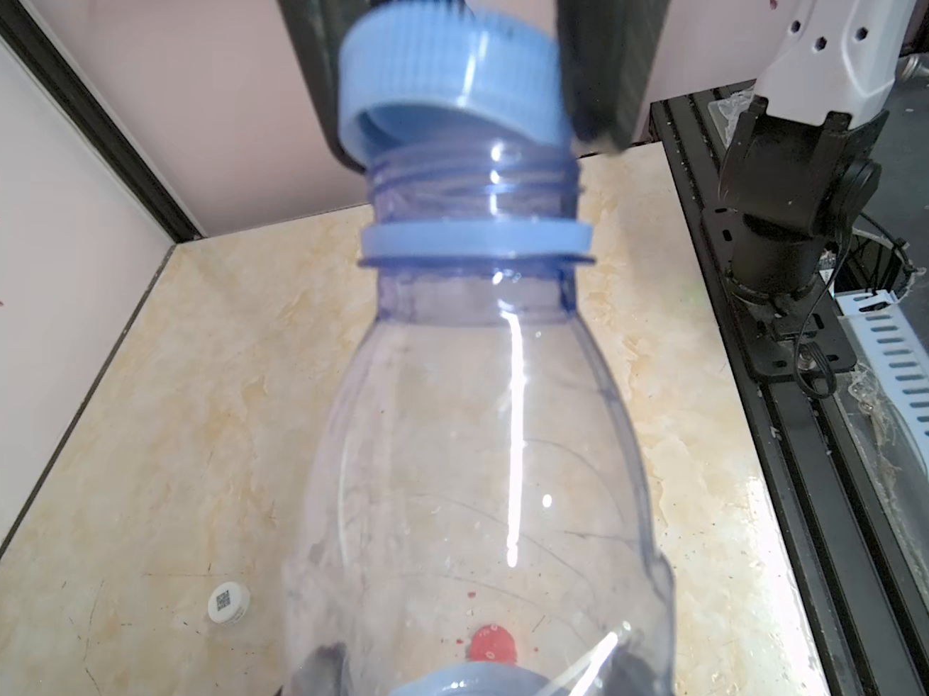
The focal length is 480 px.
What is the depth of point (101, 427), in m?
0.544
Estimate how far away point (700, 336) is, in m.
0.412
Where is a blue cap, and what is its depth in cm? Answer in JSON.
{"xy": [444, 66], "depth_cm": 5.3}
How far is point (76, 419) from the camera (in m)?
0.592
